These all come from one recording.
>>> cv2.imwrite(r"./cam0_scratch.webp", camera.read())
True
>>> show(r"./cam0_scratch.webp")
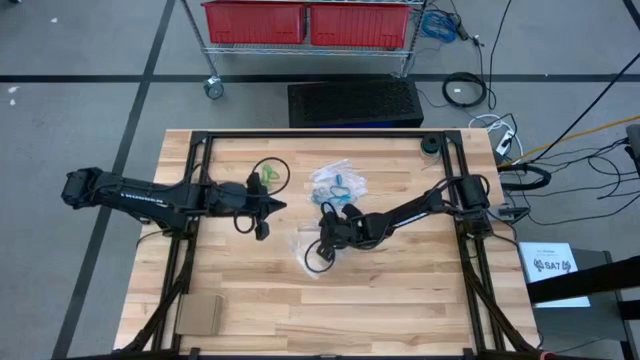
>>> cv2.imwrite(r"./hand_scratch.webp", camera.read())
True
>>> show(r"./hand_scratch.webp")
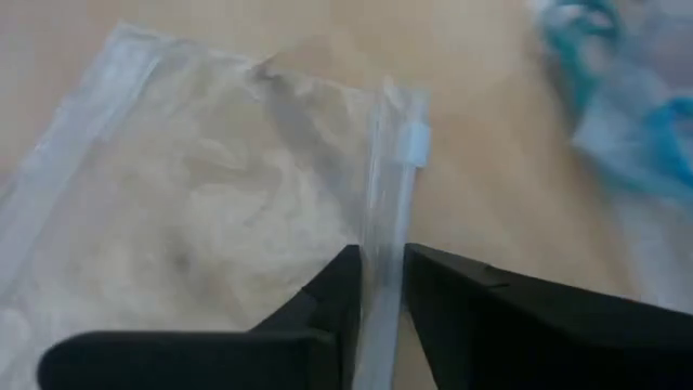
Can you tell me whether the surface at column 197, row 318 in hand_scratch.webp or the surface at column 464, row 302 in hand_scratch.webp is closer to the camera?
The surface at column 464, row 302 in hand_scratch.webp
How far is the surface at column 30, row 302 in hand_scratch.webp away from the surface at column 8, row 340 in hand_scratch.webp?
1.2 centimeters
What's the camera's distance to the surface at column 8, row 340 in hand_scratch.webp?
10.6 centimeters
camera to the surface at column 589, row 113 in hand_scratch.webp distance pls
12.2 centimeters
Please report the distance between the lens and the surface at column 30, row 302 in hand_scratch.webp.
10.9 centimeters
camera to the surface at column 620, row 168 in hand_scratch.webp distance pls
11.3 centimeters
